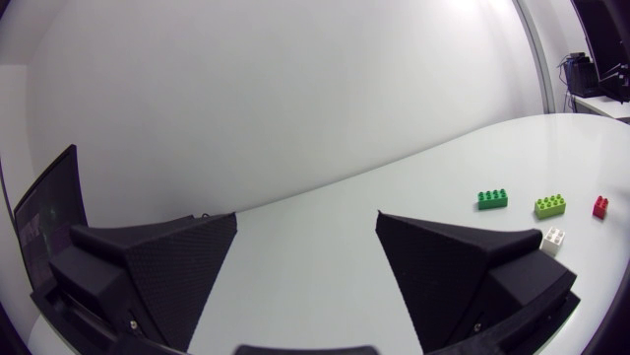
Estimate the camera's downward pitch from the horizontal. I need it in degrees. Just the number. 15
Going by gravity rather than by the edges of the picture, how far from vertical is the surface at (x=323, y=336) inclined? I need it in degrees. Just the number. 90
